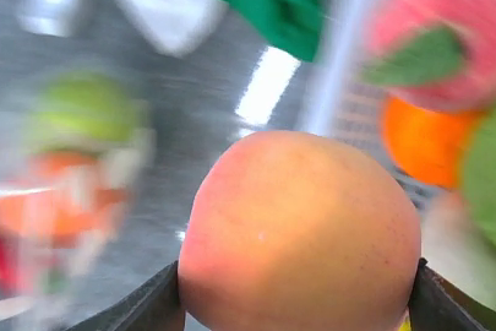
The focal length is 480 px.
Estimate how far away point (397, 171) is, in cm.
34.0
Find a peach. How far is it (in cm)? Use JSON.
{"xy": [303, 245], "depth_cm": 12.2}
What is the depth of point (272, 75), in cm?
36.1
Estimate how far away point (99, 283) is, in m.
0.440
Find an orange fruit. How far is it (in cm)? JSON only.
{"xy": [75, 204], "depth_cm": 31.3}
